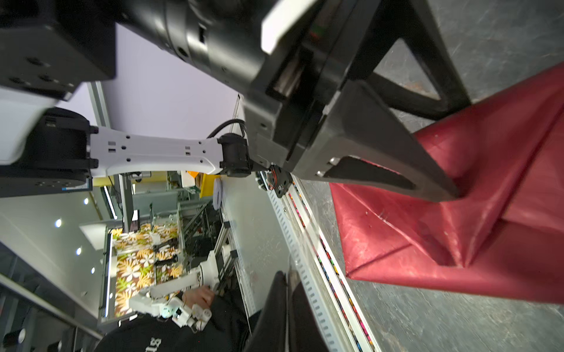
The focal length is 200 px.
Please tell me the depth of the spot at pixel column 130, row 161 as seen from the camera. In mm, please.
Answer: Around 302 millimeters.
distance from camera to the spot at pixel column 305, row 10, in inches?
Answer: That's 2.7 inches.
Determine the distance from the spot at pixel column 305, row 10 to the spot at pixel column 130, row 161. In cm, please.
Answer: That's roughly 34.1 centimeters.
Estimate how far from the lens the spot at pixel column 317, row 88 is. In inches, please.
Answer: The depth is 3.2 inches.
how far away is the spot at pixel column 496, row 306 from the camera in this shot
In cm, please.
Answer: Around 17.9 centimeters.
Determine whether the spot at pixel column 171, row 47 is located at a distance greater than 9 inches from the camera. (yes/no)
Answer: no
